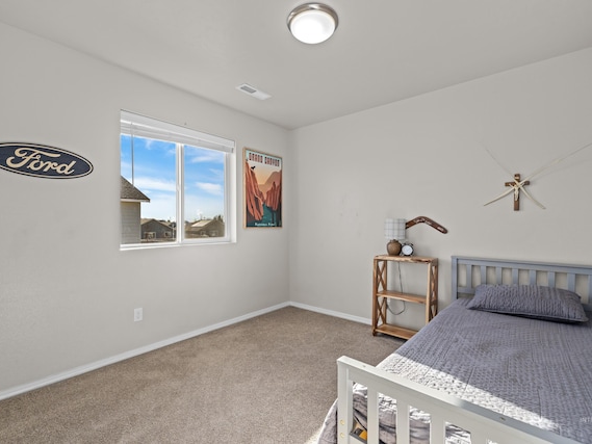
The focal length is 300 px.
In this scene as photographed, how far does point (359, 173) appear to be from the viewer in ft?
11.8

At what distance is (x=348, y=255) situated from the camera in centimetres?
369

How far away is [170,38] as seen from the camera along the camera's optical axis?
2.18 metres

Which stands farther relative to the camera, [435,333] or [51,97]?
[51,97]

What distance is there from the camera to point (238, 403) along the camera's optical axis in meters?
1.97

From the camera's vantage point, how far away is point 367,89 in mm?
2974

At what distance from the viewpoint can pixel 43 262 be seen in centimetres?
221

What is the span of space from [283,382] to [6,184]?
2411 millimetres

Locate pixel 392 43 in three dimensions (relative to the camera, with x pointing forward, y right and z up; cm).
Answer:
(218, 72, 133)

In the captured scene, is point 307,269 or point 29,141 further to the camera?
point 307,269

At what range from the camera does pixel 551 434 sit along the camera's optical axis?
68 centimetres

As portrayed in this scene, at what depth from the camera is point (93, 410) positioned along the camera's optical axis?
191 centimetres

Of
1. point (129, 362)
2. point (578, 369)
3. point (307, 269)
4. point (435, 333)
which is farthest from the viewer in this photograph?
point (307, 269)

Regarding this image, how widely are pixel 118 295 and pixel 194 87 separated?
2081mm

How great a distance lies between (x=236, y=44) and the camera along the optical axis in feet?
7.29

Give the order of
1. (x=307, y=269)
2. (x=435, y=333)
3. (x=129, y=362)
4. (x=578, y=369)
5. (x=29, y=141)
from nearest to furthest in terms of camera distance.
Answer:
1. (x=578, y=369)
2. (x=435, y=333)
3. (x=29, y=141)
4. (x=129, y=362)
5. (x=307, y=269)

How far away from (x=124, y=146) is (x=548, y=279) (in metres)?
3.83

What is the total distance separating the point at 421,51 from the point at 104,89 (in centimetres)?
261

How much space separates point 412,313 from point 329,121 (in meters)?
2.54

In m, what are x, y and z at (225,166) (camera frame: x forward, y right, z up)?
(3.60, -0.85, 0.67)

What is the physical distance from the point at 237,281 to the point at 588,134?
3.55m

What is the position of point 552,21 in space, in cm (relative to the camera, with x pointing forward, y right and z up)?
(195, 172, 134)

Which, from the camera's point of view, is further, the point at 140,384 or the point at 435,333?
the point at 140,384
